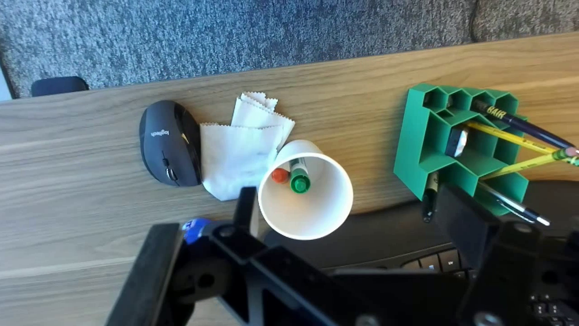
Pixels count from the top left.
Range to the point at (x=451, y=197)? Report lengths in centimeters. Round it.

15 centimeters or so.

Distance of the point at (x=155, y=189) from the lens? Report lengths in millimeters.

Roughly 427 millimeters.

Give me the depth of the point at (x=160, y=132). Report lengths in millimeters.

It's roughly 367 millimeters from the lens.

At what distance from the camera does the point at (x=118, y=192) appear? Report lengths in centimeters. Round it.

Approximately 43 centimeters.

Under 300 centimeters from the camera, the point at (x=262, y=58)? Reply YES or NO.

YES

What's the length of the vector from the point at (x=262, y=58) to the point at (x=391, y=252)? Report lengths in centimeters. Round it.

That's roughly 84 centimeters.

